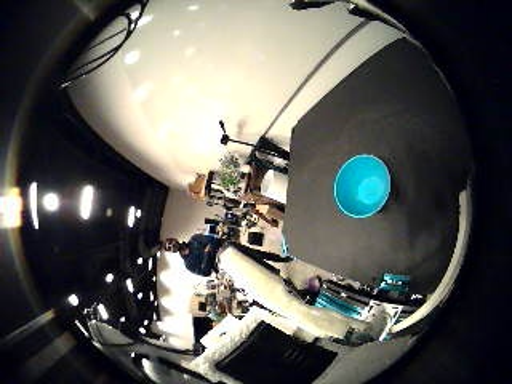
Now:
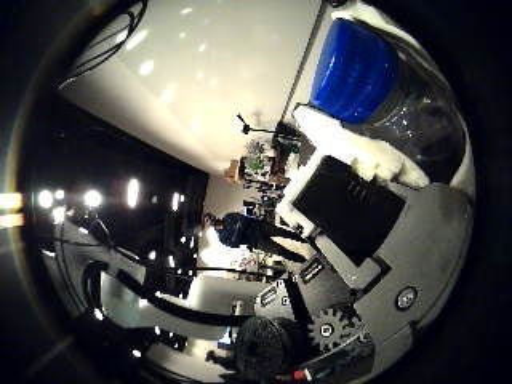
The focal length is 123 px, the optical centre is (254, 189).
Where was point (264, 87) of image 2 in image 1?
[258, 95]
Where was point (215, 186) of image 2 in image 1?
[175, 201]
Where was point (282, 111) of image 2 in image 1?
[268, 125]
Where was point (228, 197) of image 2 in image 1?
[189, 214]
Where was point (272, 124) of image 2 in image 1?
[255, 137]
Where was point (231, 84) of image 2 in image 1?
[222, 83]
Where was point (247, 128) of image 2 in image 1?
[226, 139]
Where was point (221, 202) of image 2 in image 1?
[181, 220]
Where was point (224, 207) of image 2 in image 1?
[185, 224]
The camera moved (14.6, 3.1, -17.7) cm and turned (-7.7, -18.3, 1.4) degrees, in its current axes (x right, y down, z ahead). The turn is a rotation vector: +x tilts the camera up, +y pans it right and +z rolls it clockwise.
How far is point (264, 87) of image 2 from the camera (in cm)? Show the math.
Match in image 1: (258, 95)
Lens distortion: too large to triangulate
Depth by eye ≈ 76.7 cm
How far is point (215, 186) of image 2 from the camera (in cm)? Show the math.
Match in image 1: (175, 201)
Lens distortion: too large to triangulate
Depth by eye ≈ 628.4 cm
